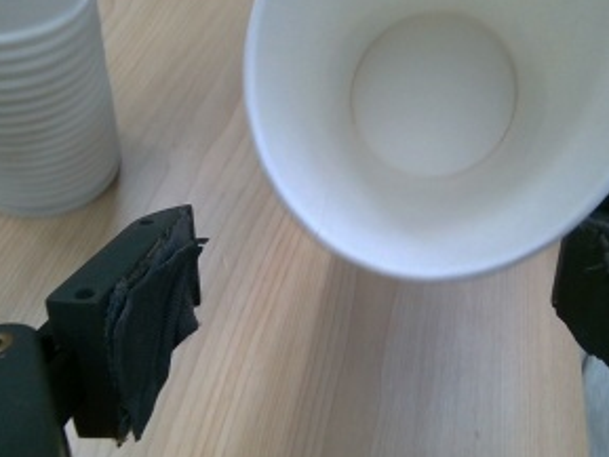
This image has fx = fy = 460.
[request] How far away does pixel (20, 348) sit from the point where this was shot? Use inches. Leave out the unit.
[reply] 2.6
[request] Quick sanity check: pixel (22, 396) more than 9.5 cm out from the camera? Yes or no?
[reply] no
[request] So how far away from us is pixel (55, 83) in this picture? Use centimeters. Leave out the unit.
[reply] 16.7
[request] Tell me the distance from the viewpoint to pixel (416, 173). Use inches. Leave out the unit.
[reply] 4.8
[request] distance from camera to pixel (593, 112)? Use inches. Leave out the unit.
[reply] 3.4
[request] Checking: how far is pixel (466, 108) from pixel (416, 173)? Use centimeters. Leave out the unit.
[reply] 2.1
